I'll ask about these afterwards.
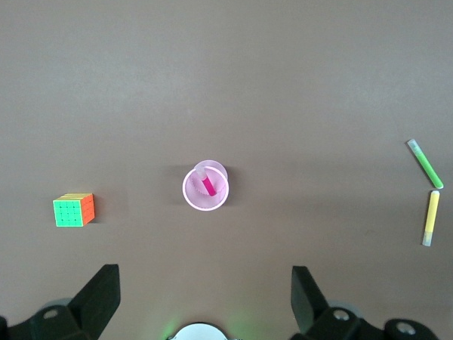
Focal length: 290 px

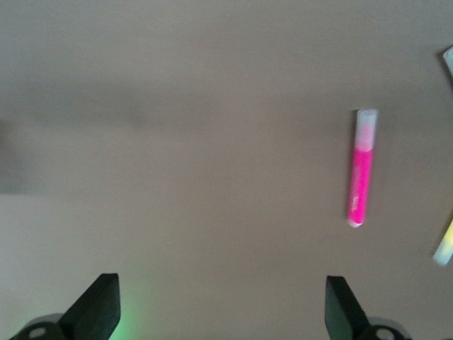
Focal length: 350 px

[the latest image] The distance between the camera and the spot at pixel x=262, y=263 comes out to 16 inches.
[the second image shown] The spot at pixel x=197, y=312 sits 19 inches from the camera.
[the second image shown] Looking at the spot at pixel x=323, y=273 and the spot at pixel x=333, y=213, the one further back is the spot at pixel x=323, y=273.
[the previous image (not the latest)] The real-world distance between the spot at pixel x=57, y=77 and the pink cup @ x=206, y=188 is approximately 16 inches.
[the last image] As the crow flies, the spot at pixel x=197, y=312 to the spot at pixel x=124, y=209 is 8 inches.
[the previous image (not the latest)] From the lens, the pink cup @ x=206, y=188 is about 25 inches away.
